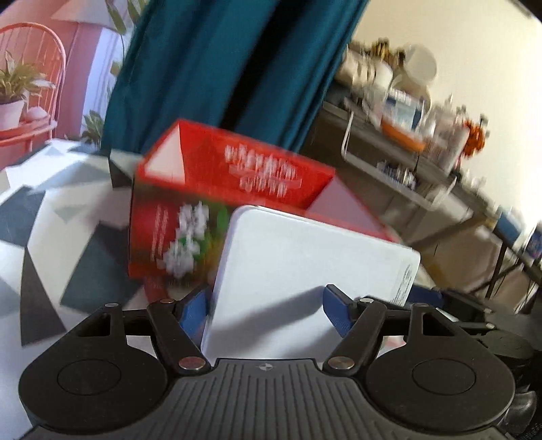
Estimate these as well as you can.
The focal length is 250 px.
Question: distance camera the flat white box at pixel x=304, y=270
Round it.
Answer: 15 cm.

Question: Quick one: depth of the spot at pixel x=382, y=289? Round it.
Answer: 18 cm.

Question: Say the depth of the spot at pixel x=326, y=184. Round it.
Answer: 47 cm.

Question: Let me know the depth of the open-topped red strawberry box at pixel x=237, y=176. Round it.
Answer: 43 cm.

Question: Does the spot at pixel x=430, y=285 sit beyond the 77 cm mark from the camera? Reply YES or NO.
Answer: NO.

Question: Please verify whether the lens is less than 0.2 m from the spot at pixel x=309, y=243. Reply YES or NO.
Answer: YES.

